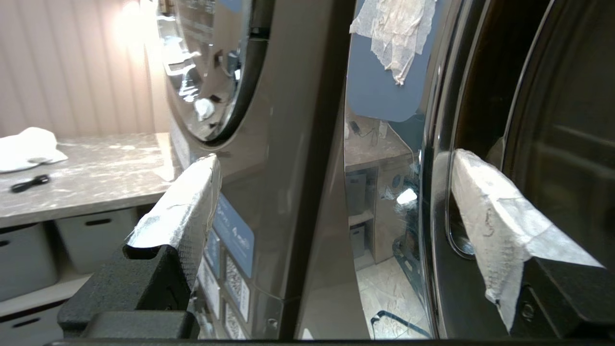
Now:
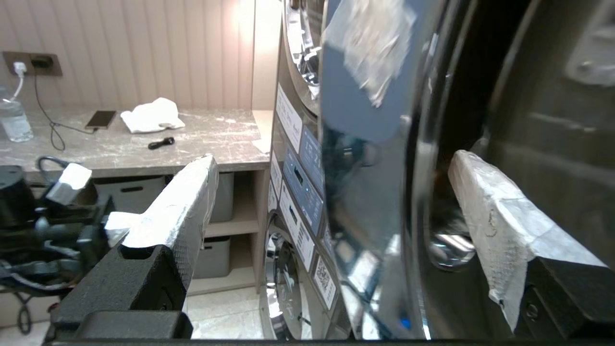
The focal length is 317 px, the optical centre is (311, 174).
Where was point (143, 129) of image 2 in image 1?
[5, 167]
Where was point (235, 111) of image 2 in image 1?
[134, 135]
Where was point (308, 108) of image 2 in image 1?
[194, 133]
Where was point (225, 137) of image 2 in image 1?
[120, 167]
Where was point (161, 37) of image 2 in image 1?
[23, 54]
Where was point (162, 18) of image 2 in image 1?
[19, 30]
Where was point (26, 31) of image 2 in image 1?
out of view
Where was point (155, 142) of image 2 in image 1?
[22, 183]
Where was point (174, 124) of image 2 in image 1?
[51, 158]
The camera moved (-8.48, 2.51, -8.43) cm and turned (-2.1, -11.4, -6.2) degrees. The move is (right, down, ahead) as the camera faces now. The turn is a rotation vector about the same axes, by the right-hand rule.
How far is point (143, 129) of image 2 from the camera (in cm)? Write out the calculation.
Match in image 1: (5, 167)
Lens distortion: too large to triangulate
Estimated depth ≈ 124.2 cm
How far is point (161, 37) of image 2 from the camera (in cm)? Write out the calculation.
Match in image 1: (23, 54)
Lens distortion: too large to triangulate
Estimated depth ≈ 130.2 cm
